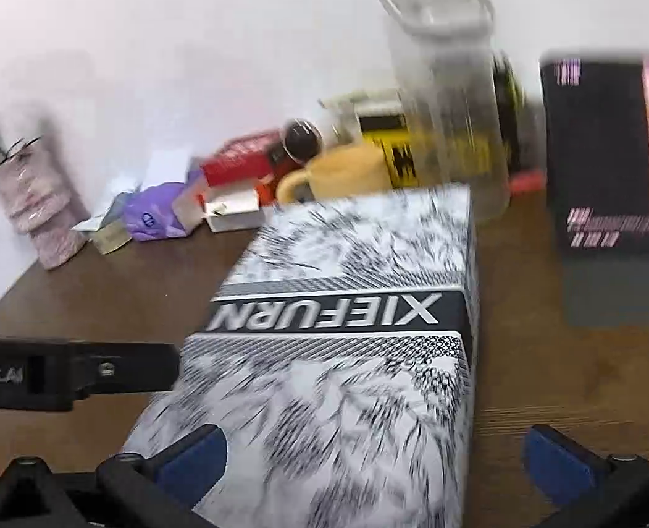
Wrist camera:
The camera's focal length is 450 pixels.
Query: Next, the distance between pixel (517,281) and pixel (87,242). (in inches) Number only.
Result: 24.8
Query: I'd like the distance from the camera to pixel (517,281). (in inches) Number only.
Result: 12.2
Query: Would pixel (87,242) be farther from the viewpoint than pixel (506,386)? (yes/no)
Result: yes
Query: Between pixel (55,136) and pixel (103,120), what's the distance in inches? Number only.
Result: 4.1
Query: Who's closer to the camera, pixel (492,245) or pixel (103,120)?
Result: pixel (492,245)
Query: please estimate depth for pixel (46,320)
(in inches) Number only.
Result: 19.4
